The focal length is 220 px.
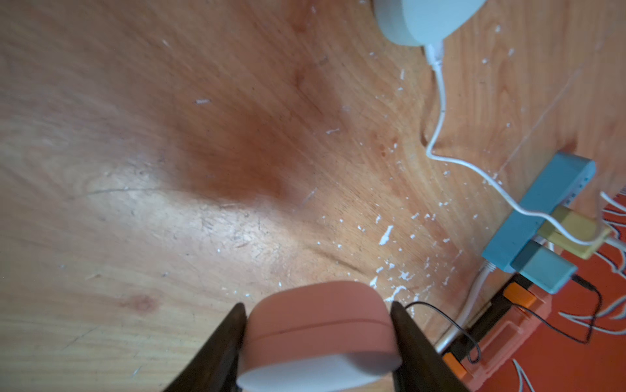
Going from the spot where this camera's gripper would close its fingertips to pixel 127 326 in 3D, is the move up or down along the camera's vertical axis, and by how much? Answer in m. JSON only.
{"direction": "down", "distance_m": 0.022}

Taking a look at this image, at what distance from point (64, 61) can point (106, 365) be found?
15.2cm

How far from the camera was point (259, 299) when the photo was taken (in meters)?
0.160

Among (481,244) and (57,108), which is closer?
(57,108)

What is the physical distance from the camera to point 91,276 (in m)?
0.104

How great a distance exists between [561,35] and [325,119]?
221mm

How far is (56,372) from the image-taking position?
0.385 ft

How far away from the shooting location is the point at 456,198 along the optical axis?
0.721 ft

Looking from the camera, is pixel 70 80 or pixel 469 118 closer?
pixel 70 80

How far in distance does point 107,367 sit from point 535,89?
375mm

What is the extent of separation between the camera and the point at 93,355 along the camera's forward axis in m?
0.122

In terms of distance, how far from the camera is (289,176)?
12.7 cm

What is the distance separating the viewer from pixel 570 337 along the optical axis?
54.1 centimetres

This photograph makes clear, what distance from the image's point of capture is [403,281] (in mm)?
247

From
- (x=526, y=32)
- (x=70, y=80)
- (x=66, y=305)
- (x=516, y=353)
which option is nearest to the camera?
(x=70, y=80)

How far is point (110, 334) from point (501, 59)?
30.2 cm

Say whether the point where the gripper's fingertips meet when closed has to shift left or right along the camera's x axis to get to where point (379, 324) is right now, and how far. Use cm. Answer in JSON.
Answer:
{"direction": "right", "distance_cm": 2.0}

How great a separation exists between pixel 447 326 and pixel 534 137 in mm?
331

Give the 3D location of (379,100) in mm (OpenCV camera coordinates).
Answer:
(38, -50, 131)

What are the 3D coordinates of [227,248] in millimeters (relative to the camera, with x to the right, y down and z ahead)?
(-53, 32, 130)

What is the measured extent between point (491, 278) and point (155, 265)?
0.497 meters

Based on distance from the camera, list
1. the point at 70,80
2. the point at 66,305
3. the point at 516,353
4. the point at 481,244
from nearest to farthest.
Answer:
the point at 70,80
the point at 66,305
the point at 481,244
the point at 516,353

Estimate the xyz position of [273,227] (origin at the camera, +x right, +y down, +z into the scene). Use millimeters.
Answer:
(-27, 22, 138)

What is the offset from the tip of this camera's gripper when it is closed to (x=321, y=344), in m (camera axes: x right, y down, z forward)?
(0.001, -0.007, -0.030)

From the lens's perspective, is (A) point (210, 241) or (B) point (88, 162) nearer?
(B) point (88, 162)

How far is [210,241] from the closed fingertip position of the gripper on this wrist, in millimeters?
70

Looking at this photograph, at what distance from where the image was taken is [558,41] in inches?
7.15
